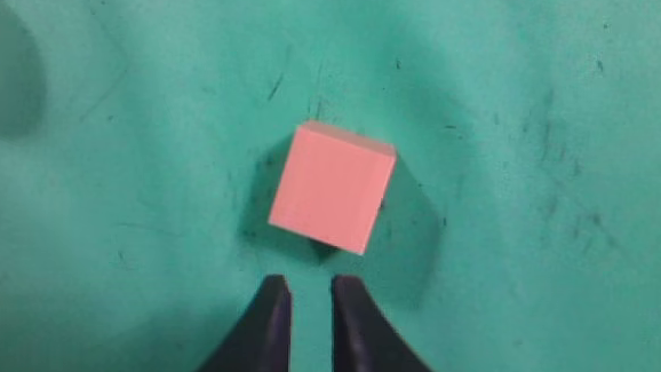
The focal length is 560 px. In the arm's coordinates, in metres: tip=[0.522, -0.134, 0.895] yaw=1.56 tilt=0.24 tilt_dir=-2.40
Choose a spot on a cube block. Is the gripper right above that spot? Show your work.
Cube block: at (332, 186)
Going straight down, the gripper lands at: (328, 208)
Gap right in the image ≈ 0.001 m
Gap up in the image ≈ 0.007 m
Image right, in the arm's axes = (cos(yaw), sin(yaw)) = (cos(1.56), sin(1.56)) = (0.011, 1.000)
Image up, in the arm's axes = (-sin(yaw), cos(yaw)) = (-1.000, 0.011)
Move = gap right × image right + gap up × image up = 0.001 × (0.011, 1.000) + 0.007 × (-1.000, 0.011) = (-0.007, 0.001) m
Target = tip + move = (0.522, -0.134) + (-0.007, 0.001) = (0.515, -0.133) m
Distance to move = √((-0.007)² + 0.001²) = 0.007 m
Lined up (within 0.02 m)? 0.007 < 0.02, so yes
